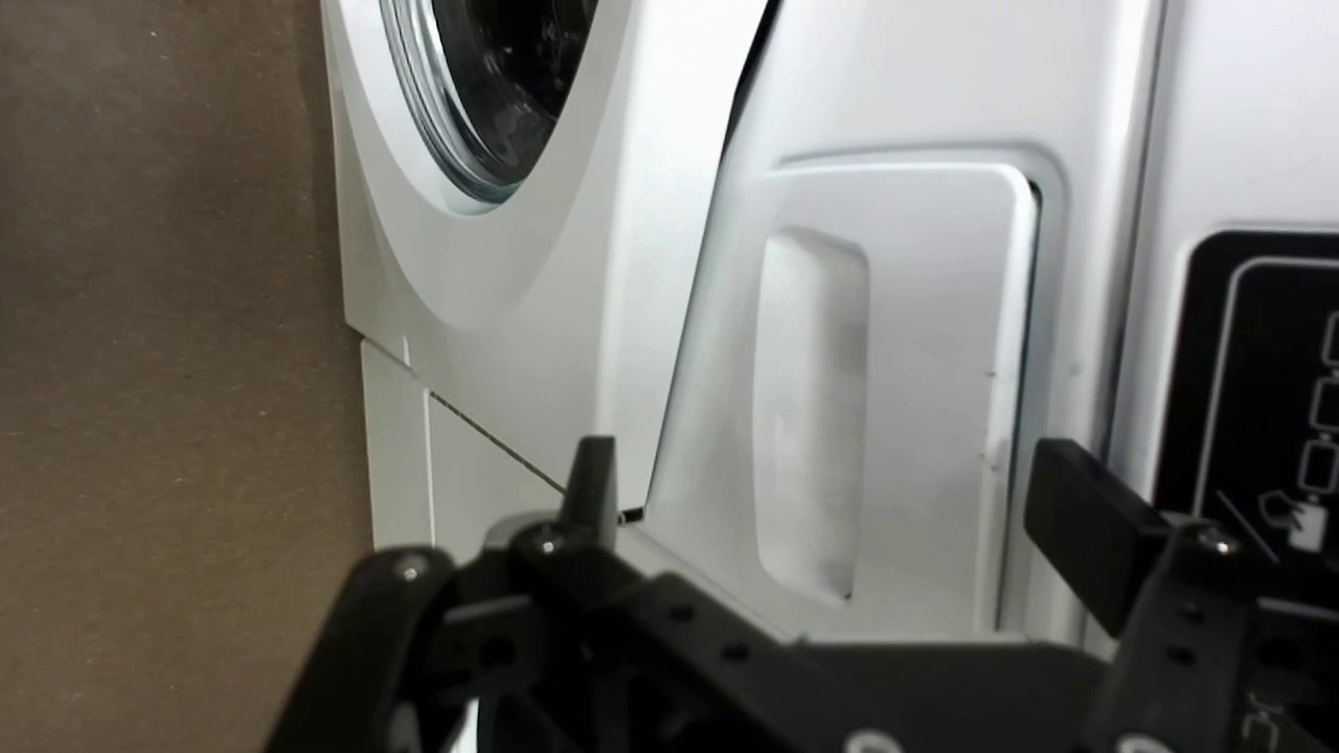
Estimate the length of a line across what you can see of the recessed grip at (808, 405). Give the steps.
Real span ~ 11.1 cm
Opposite edges: (801, 592), (816, 235)
Apparent span = sqrt((816 - 801)**2 + (592 - 235)**2) = 357 px
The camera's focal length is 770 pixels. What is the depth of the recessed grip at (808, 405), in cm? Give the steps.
Depth = focal length * real span / apparent span = 770 * 11.1 / 357 = 23.9 cm
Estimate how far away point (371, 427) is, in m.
0.819
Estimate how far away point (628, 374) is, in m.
0.263
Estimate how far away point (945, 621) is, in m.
0.194
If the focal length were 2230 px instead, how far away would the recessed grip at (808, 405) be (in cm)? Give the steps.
Depth = focal length * real span / apparent span = 2230 * 11.1 / 357 = 69.3 cm
